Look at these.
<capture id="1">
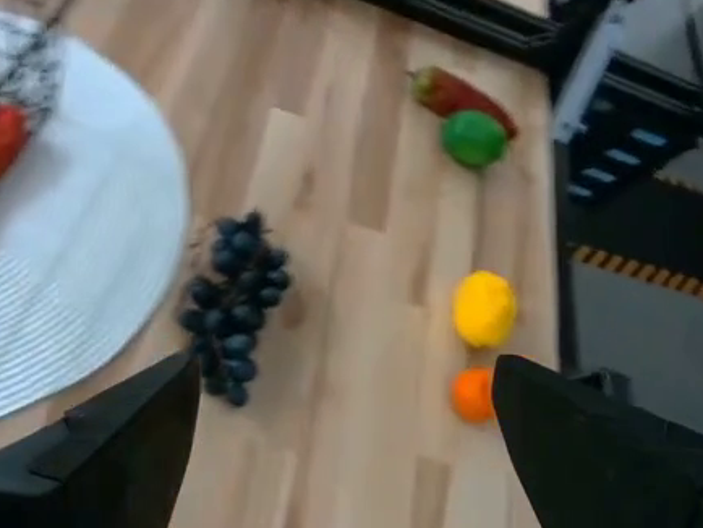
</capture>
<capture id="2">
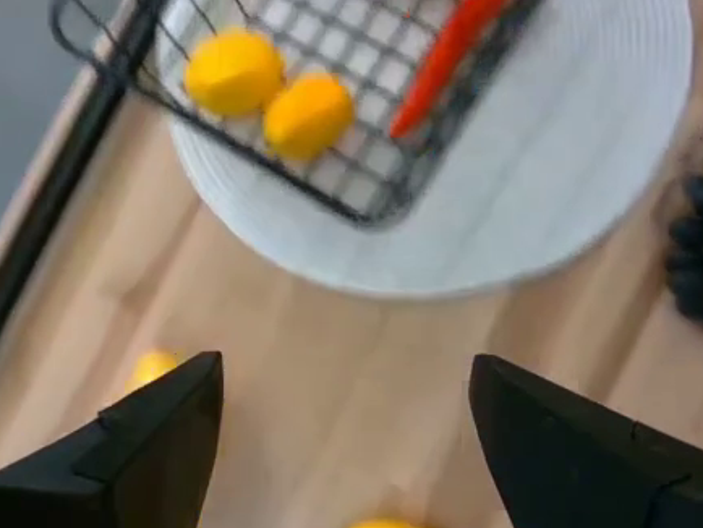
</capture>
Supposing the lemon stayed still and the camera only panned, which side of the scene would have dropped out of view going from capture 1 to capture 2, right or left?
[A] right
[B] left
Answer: [B] left
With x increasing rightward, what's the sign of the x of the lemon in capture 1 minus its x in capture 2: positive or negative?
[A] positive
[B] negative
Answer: [A] positive
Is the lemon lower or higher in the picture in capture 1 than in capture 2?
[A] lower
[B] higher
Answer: [A] lower
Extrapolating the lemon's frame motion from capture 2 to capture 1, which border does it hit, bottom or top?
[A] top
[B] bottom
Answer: [B] bottom
